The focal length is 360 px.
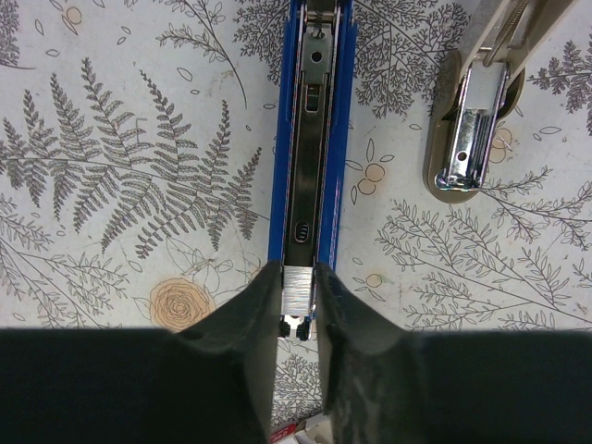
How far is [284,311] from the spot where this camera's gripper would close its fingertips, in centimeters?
2.1

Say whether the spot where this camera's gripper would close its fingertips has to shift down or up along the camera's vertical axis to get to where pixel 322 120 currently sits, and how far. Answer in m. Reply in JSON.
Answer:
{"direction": "up", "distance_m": 0.060}

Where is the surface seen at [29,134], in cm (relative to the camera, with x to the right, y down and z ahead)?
(-14.3, -4.9, 19.0)

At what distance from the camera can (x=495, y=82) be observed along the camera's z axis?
0.144 meters

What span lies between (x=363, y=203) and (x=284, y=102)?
6.5 centimetres

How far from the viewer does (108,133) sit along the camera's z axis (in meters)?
0.186

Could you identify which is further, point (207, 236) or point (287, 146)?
point (207, 236)

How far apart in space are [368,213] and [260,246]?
60 millimetres

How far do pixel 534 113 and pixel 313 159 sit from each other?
0.109 meters

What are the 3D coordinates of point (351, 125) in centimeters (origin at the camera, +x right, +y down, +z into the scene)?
(2.5, -4.9, 17.5)

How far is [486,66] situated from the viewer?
0.140 metres

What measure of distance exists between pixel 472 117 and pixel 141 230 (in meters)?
0.175

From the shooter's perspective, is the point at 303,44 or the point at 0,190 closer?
the point at 303,44

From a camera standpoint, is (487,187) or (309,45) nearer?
(309,45)

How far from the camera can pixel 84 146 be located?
189mm

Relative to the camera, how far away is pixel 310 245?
0.150 meters

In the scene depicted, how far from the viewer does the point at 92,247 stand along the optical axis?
20.5 centimetres

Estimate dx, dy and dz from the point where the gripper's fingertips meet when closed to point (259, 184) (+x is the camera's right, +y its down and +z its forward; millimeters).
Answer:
(-20, -40, 37)

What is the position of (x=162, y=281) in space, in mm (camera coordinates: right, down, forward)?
(-79, 32, 208)

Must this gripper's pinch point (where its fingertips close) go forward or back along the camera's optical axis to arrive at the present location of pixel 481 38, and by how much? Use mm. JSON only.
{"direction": "back", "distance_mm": 24}

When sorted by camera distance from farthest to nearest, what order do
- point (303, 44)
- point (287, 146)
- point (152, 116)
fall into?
point (152, 116)
point (287, 146)
point (303, 44)

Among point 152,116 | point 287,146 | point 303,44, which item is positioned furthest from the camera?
point 152,116

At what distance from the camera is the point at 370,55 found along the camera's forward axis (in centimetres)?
16.5

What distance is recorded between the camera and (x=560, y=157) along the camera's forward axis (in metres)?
0.171

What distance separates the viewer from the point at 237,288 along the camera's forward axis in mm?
205

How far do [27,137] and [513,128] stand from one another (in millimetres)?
246

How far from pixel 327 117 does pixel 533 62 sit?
0.327 ft
